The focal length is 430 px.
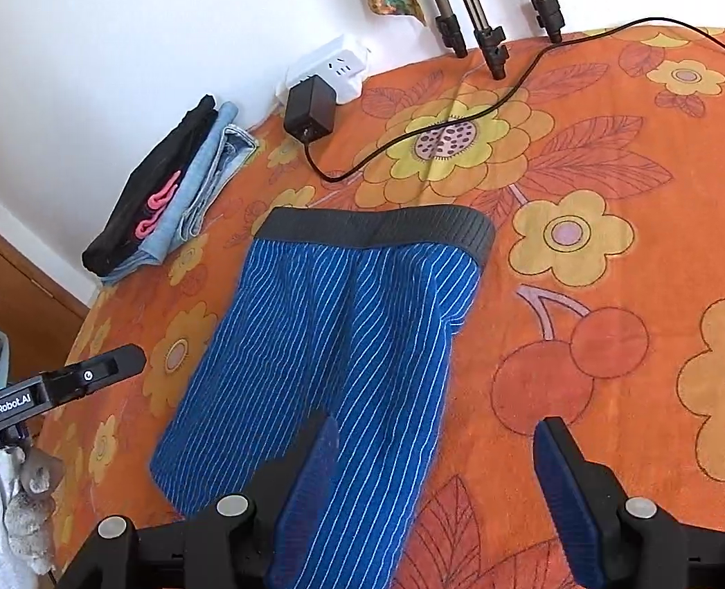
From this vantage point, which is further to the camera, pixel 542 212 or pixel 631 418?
pixel 542 212

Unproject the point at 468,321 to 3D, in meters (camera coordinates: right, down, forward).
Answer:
(0.055, 0.014, 0.219)

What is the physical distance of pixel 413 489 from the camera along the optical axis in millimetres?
168

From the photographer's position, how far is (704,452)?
0.399 feet

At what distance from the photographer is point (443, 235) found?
219 millimetres

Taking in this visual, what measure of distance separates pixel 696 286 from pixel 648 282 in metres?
0.026

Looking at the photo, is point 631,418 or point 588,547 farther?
point 631,418

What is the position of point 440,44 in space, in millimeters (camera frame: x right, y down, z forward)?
(78, -291, 429)

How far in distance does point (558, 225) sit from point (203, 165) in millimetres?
437

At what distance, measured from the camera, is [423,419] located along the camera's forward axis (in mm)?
177

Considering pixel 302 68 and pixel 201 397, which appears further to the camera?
pixel 302 68

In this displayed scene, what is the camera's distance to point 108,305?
1.861 ft

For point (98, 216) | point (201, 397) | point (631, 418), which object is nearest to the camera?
point (631, 418)

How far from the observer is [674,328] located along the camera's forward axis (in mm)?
157

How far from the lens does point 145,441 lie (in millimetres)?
315

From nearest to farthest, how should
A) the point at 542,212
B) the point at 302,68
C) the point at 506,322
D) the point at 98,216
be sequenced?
the point at 506,322 < the point at 542,212 < the point at 302,68 < the point at 98,216

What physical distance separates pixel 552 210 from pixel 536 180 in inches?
1.24

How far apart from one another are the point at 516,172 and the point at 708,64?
0.735 ft

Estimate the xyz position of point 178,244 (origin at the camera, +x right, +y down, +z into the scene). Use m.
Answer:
(-0.221, -0.060, 0.476)

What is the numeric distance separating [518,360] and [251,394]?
0.158m

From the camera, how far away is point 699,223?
176 millimetres

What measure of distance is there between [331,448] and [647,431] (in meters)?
0.129

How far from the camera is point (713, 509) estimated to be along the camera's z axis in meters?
0.107
